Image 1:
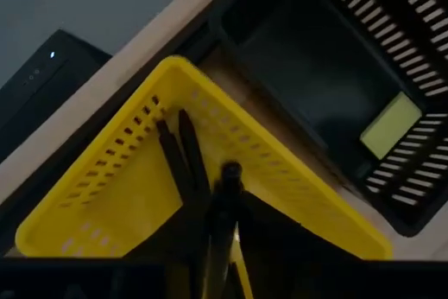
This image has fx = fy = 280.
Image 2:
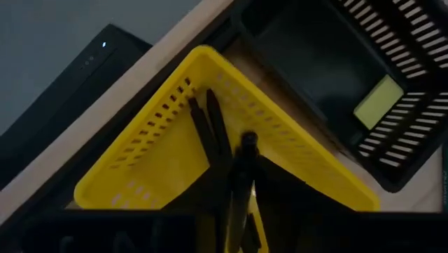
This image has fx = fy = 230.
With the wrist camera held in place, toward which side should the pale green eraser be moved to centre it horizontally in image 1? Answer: Left
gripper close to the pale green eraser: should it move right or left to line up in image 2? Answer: Right
